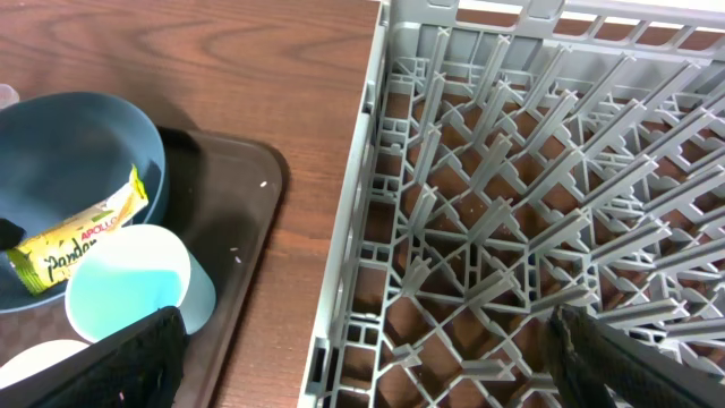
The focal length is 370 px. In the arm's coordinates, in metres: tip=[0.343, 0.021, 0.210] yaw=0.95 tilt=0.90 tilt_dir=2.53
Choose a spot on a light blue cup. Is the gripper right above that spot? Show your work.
Light blue cup: at (139, 273)
Going straight down, the gripper lands at: (360, 372)
Error right in the image ≈ -0.163 m
Error up in the image ≈ 0.062 m
Image right, in the arm's axes = (cos(yaw), sin(yaw)) = (cos(0.95), sin(0.95)) = (0.582, 0.813)
Image up, in the arm's axes = (-sin(yaw), cos(yaw)) = (-0.813, 0.582)
Move = error right × image right + error up × image up = -0.163 × (0.582, 0.813) + 0.062 × (-0.813, 0.582) = (-0.145, -0.096) m
Goal = tip + move = (0.343, 0.021) + (-0.145, -0.096) = (0.198, -0.075) m
Distance to move = √((-0.145)² + (-0.096)²) = 0.174 m
Lined up (within 0.02 m)? 0.174 ≥ 0.02, so no
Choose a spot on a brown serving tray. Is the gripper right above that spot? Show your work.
Brown serving tray: at (224, 170)
Going straight down, the gripper lands at: (360, 372)
Error right in the image ≈ -0.136 m
Error up in the image ≈ 0.180 m
Image right, in the arm's axes = (cos(yaw), sin(yaw)) = (cos(0.95), sin(0.95)) = (0.582, 0.813)
Image up, in the arm's axes = (-sin(yaw), cos(yaw)) = (-0.813, 0.582)
Move = error right × image right + error up × image up = -0.136 × (0.582, 0.813) + 0.180 × (-0.813, 0.582) = (-0.225, -0.006) m
Goal = tip + move = (0.343, 0.021) + (-0.225, -0.006) = (0.118, 0.015) m
Distance to move = √((-0.225)² + (-0.006)²) = 0.225 m
Lined up (within 0.02 m)? 0.225 ≥ 0.02, so no
